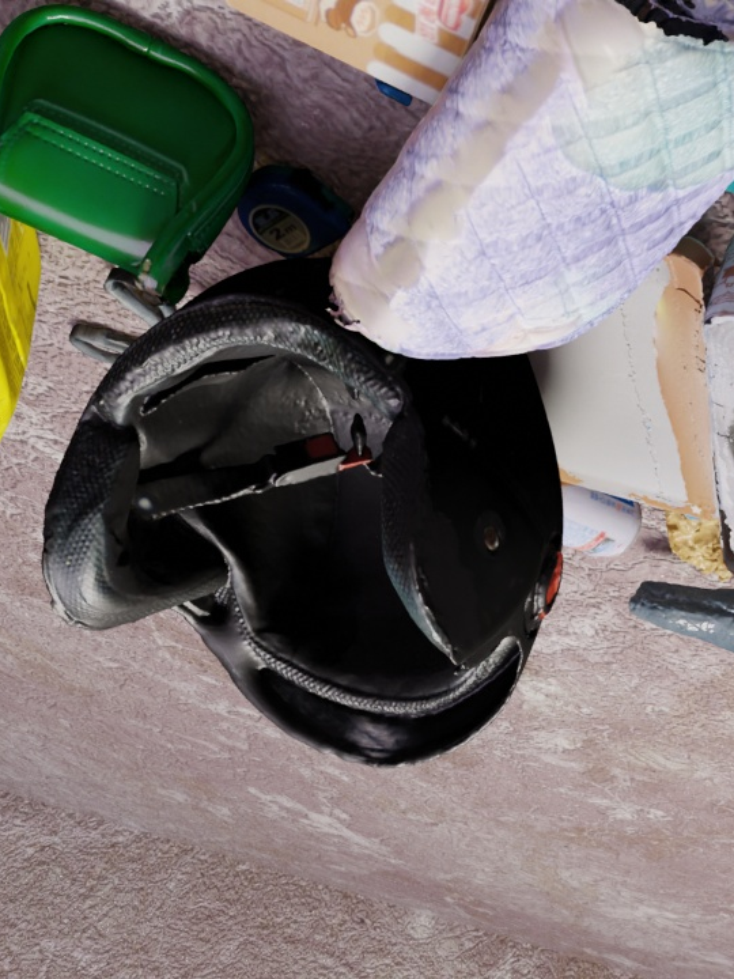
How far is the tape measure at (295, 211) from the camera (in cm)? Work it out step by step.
Edge pixels: (249, 178), (333, 250)
Physical span ≈ 6.0 cm
Span in pixels = √((333 - 249)² + (250 - 178)²) = 111 px
Focal length ≈ 1250 px
Distance from the camera = focal length · physical span / span in pixels = 1250 · 6.0 / 111 = 67.6 cm
